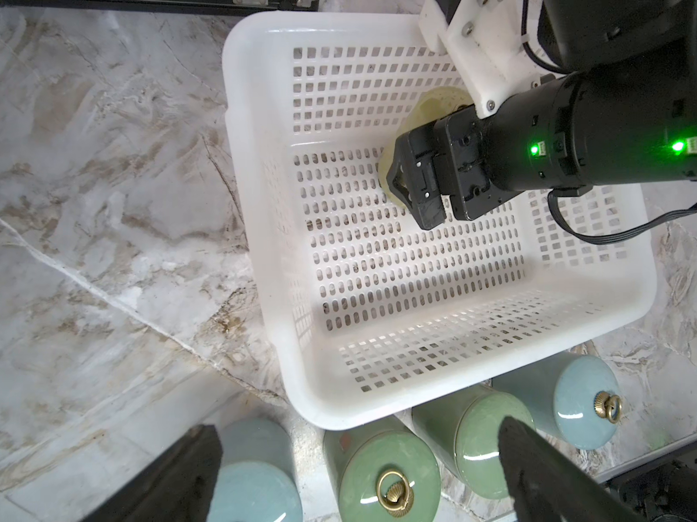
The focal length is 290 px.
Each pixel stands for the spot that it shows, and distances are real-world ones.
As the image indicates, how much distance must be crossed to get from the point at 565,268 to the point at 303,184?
29.2cm

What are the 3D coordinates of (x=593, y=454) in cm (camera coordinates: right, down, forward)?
(30.9, 22.9, 34.9)

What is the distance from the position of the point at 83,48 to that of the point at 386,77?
0.865ft

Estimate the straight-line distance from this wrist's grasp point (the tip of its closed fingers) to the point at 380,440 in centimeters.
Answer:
13.8

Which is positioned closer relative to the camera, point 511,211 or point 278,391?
point 278,391

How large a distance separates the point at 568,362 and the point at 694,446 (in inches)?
13.53

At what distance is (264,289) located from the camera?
0.183 m

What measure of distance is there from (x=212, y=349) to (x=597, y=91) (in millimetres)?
308

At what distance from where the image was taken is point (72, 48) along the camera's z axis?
268mm

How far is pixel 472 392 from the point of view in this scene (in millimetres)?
254

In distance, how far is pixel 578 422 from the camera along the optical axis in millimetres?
243

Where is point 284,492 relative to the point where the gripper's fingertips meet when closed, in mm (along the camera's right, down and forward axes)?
(-46, 88, 94)

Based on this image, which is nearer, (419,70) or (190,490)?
(190,490)

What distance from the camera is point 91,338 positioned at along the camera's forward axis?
0.248m

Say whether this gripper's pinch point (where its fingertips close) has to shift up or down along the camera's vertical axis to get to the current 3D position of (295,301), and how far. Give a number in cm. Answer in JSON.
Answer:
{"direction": "up", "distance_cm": 2.6}

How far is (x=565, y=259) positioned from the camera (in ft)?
1.011

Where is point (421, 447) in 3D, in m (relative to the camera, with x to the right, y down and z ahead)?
(0.055, 0.132, 0.214)

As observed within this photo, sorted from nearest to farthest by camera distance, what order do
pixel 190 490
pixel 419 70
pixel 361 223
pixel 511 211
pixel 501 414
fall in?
pixel 190 490, pixel 501 414, pixel 419 70, pixel 361 223, pixel 511 211

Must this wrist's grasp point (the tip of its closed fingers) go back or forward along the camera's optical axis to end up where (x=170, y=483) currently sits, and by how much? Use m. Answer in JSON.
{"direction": "back", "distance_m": 0.023}

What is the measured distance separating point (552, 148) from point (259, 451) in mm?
254

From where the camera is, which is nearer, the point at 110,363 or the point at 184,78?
the point at 110,363

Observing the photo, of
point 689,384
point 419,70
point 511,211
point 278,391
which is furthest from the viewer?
point 689,384

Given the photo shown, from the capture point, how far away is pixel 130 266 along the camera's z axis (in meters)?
0.260

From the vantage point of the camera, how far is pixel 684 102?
0.334 ft

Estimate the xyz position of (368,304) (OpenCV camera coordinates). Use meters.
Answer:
(0.021, 0.043, 0.300)

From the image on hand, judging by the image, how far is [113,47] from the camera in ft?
0.902

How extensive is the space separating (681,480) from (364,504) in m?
0.469
